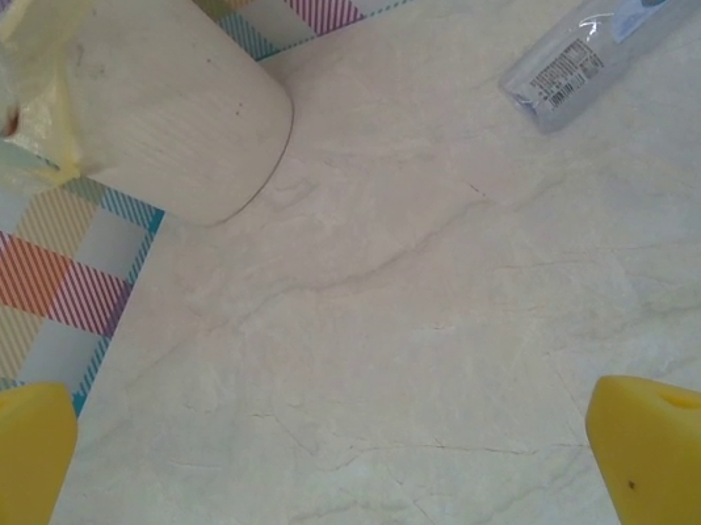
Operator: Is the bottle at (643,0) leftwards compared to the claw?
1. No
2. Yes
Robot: 1
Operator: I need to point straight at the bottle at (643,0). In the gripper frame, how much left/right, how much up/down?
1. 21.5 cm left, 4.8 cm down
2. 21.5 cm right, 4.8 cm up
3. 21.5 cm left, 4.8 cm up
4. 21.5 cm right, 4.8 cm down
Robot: 2
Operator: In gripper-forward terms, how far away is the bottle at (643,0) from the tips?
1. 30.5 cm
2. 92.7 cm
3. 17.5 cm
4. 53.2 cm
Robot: 1
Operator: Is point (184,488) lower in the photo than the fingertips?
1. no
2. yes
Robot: 2
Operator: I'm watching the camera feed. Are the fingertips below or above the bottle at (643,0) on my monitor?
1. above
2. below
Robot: 2
